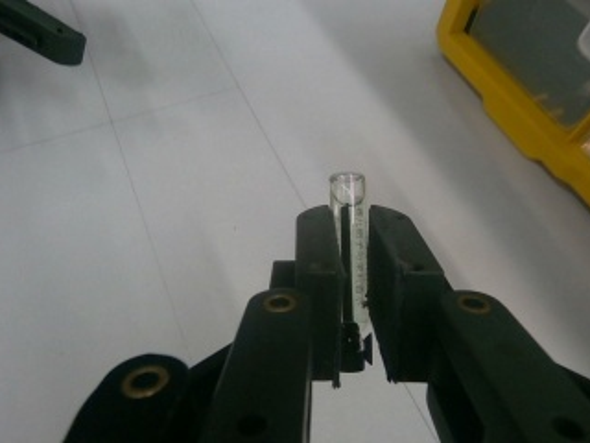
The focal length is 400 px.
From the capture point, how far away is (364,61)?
12.58 inches

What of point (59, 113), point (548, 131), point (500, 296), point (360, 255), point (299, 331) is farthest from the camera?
point (59, 113)

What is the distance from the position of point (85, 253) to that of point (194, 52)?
178 mm

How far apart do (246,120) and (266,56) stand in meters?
0.070

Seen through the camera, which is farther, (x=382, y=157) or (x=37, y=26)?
(x=382, y=157)

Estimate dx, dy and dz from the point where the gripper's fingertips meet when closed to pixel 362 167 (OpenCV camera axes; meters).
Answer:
(0.031, -0.043, 0.156)

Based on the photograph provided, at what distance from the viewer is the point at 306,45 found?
1.072 ft

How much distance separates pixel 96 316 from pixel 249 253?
0.086 meters

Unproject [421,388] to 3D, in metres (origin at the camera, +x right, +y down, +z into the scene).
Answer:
(0.064, 0.084, 0.199)

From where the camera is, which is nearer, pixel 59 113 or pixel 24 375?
pixel 24 375

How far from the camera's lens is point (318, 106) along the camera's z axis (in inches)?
11.55

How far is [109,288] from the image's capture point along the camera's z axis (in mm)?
220

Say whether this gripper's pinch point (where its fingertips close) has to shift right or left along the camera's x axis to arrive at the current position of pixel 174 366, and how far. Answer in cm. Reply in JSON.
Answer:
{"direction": "left", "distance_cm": 3.2}

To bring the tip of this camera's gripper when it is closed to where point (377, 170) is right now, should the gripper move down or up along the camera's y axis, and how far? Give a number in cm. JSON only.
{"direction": "up", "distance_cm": 4.0}

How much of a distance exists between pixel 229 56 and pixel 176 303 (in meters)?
0.200

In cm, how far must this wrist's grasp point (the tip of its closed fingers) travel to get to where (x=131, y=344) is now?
14.6

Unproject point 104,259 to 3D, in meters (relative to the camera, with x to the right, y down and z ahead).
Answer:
(-0.106, 0.021, 0.228)

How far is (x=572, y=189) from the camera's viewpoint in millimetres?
262

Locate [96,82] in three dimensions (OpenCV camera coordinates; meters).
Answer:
(-0.144, -0.101, 0.296)

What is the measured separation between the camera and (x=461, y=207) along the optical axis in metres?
0.253

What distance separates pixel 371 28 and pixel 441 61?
0.067 m

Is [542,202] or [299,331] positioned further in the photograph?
[542,202]

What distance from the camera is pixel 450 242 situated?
0.240 meters

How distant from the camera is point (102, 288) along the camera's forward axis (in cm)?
22.0

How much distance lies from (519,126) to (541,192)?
48 millimetres

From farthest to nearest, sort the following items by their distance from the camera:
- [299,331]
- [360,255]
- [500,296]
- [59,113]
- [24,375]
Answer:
1. [59,113]
2. [500,296]
3. [24,375]
4. [360,255]
5. [299,331]

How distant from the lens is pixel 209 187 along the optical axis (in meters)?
0.255
